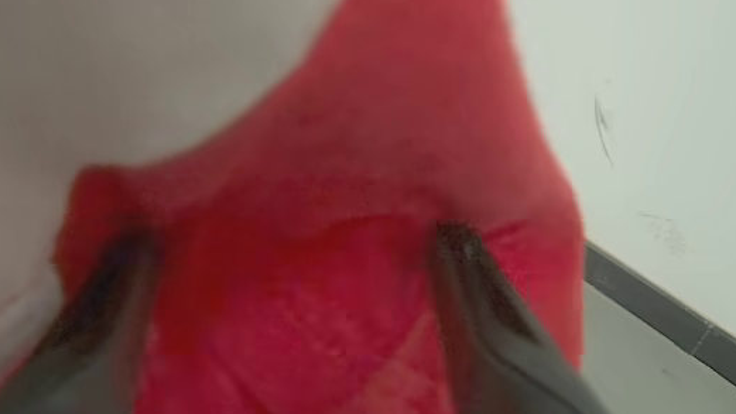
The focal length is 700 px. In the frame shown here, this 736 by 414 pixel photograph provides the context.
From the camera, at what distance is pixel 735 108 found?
1.771 ft

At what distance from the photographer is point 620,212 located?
0.66 metres

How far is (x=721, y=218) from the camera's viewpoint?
1.918 ft

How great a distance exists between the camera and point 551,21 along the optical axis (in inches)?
24.88

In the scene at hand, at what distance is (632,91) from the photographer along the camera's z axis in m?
0.60

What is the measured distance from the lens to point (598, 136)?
0.64m

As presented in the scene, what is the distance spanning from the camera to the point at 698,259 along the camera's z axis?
2.019 ft

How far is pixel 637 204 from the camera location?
2.098ft
